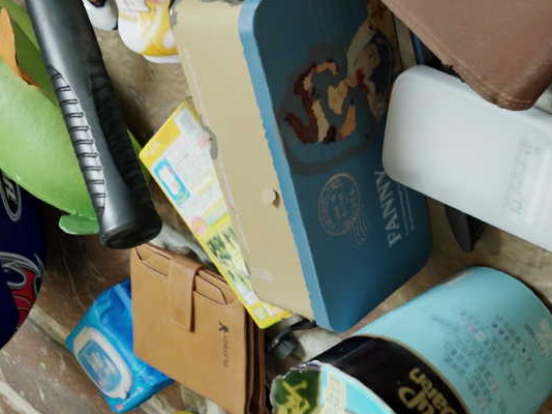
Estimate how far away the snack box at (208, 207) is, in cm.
58.5
